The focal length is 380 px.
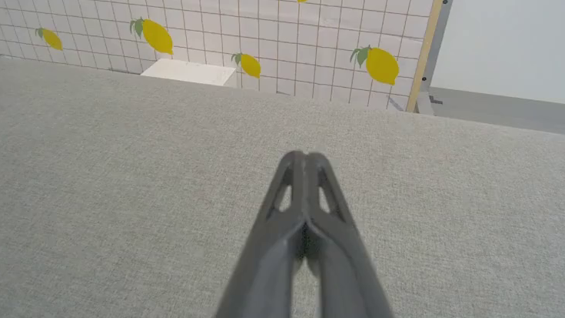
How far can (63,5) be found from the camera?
992mm

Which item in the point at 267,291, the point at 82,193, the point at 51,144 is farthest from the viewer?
the point at 51,144

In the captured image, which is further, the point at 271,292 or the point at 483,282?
the point at 483,282

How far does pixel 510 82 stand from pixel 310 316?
1.06 meters

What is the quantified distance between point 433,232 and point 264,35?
2.434 ft

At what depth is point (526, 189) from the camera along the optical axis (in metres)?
0.33

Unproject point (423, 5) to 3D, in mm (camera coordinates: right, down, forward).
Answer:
(306, -331, 788)

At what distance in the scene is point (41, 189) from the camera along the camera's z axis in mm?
302

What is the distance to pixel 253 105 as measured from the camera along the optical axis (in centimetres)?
42.4

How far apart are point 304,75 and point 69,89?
24.18 inches

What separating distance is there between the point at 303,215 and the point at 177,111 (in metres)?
0.35

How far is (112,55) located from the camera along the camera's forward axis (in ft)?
3.46

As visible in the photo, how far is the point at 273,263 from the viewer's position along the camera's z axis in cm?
7.3

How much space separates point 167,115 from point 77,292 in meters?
0.20

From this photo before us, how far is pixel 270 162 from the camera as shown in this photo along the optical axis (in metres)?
0.34

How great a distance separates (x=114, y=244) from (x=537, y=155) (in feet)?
1.29

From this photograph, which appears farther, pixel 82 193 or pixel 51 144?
pixel 51 144

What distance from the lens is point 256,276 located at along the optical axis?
0.231 ft

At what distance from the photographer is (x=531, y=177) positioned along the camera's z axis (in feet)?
1.12

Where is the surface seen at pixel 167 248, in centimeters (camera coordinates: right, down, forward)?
(-7.7, 6.0, 26.3)

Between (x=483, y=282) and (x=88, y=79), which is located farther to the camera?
(x=88, y=79)

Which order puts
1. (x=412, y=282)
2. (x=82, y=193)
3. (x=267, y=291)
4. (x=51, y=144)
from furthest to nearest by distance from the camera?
(x=51, y=144)
(x=82, y=193)
(x=412, y=282)
(x=267, y=291)

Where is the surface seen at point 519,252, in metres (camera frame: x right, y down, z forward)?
(0.172, 0.067, 0.274)
